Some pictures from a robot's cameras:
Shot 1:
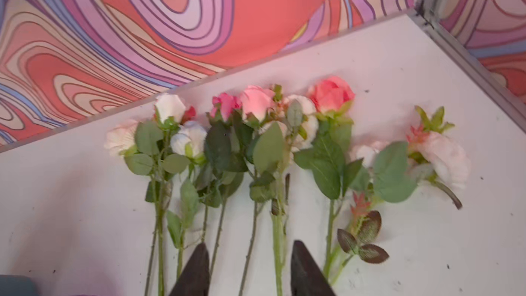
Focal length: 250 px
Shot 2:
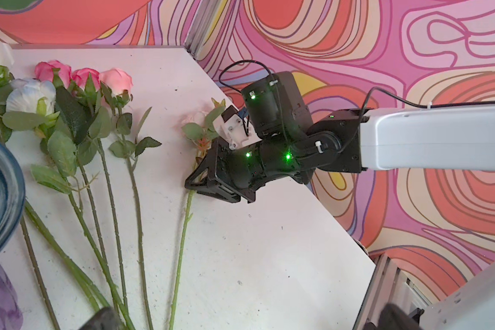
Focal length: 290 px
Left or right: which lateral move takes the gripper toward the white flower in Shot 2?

left

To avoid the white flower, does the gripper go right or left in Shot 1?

left

